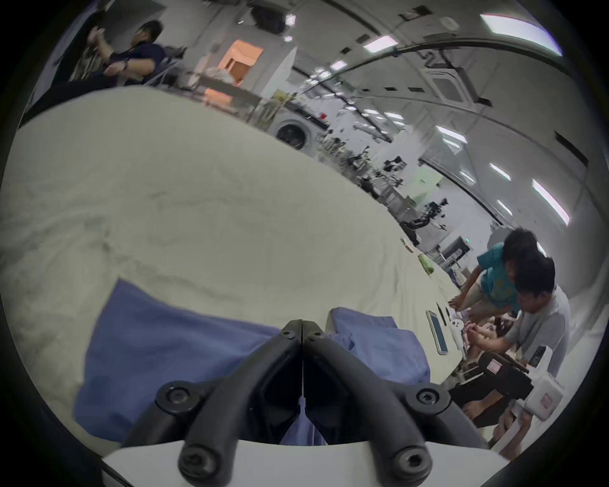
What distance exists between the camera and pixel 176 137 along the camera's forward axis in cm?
32.1

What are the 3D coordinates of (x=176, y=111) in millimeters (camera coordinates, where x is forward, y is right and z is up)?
(435, -480, 497)

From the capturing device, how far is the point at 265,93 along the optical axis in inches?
192.06

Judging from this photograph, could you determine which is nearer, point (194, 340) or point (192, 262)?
point (194, 340)

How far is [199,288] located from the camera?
0.539 ft

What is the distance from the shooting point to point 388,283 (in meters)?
0.435

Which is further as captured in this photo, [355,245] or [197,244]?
[355,245]

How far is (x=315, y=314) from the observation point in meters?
0.234

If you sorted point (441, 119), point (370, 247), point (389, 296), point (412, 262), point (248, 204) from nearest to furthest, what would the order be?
point (248, 204), point (389, 296), point (370, 247), point (412, 262), point (441, 119)

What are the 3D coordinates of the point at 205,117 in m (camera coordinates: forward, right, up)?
(0.530, -0.398, 0.505)

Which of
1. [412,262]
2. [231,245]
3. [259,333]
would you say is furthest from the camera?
[412,262]

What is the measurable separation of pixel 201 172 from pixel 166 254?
0.206m

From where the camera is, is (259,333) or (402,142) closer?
(259,333)

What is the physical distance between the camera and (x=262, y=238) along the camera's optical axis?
0.277 metres

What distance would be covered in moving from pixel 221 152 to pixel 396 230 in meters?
0.993

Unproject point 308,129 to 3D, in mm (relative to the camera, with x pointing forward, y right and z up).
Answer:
(1783, 44, 1304)

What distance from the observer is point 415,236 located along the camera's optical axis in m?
3.868

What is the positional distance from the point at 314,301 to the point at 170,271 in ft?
0.629

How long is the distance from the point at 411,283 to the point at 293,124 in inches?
77.73

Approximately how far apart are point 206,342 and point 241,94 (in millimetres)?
2145

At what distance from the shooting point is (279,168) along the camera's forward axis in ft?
1.790

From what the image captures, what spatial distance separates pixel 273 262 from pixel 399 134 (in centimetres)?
822.9

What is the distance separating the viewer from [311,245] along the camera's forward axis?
0.347 m
